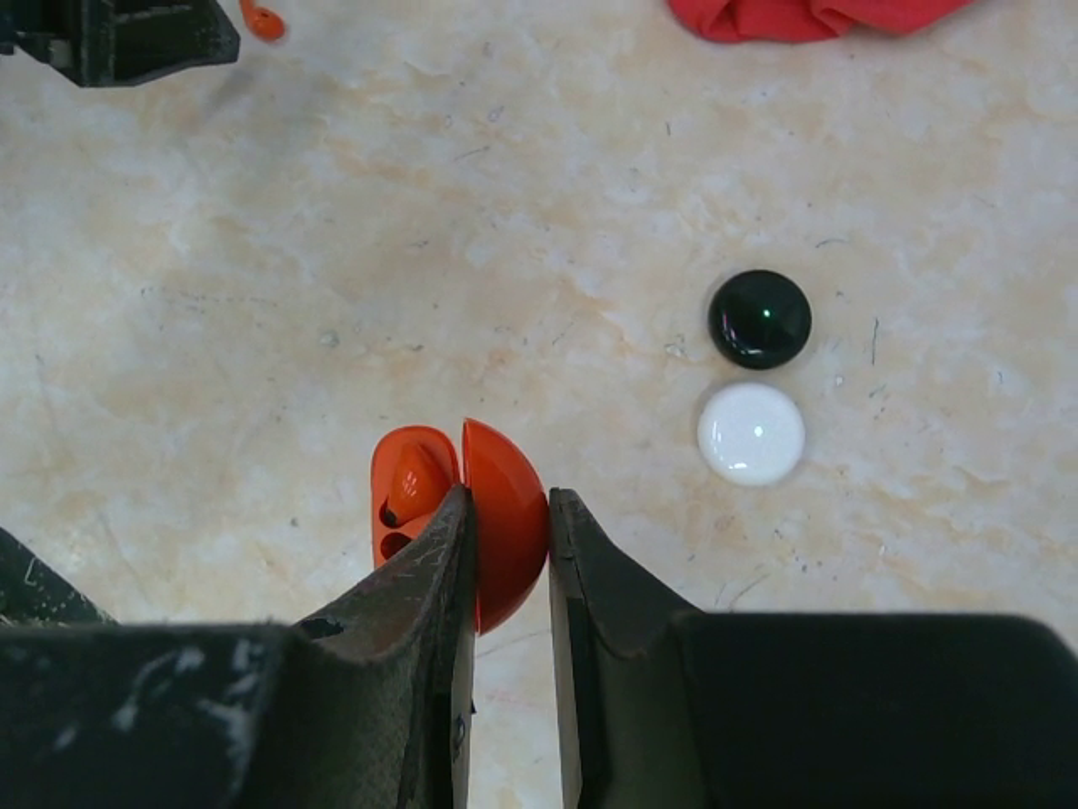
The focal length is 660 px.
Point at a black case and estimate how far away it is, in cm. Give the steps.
Position in the image: (758, 317)
Edges: (708, 320), (811, 320)
Size in pixels = 811 - 708 = 103 px
Physical size ~ 4.8 cm
Depth = focal length * physical size / size in pixels = 660 * 4.8 / 103 = 30.8 cm
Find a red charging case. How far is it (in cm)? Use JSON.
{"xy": [501, 472], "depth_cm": 13.8}
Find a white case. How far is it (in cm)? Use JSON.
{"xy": [750, 435], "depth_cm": 30.5}
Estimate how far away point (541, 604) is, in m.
0.309
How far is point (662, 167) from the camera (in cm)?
34.2
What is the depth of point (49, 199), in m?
0.332
